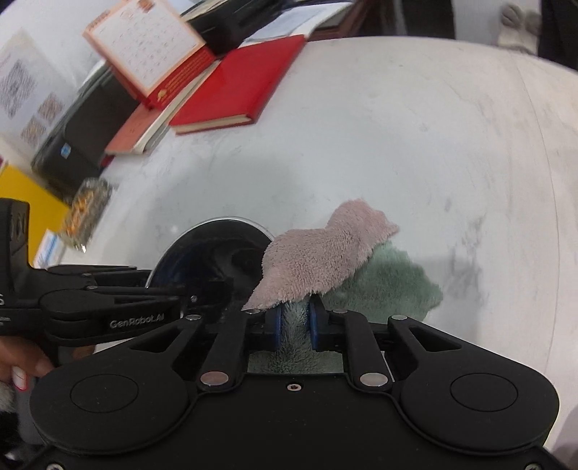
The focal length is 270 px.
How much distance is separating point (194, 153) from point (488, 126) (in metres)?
0.385

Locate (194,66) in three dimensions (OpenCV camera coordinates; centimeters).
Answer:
(-20.3, -35.2, 44.7)

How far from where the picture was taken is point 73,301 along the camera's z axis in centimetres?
11.0

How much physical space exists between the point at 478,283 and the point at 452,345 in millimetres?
130

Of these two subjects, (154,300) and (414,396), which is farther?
(154,300)

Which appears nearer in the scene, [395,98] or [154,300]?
[154,300]

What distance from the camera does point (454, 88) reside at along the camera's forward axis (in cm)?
25.2

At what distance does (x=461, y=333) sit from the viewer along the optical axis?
0.154 meters

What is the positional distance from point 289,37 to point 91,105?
450 millimetres

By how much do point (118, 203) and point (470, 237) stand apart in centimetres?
50.5

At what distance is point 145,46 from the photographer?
1.171 feet

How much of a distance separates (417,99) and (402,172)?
0.381 ft

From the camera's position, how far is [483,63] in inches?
10.02

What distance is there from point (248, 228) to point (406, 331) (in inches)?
4.16

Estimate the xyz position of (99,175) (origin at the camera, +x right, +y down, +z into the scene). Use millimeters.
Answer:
(-460, -148, 507)

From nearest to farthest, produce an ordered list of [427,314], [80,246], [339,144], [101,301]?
[101,301] < [427,314] < [339,144] < [80,246]

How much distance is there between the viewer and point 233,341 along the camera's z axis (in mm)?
74

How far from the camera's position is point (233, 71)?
41.9cm

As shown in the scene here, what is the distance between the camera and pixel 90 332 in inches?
4.01

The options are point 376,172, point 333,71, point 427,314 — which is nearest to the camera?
point 427,314

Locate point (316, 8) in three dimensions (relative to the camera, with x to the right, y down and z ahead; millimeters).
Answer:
(66, -674, 580)

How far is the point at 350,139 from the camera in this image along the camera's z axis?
10.60 inches

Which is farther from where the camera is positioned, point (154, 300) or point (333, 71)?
point (333, 71)
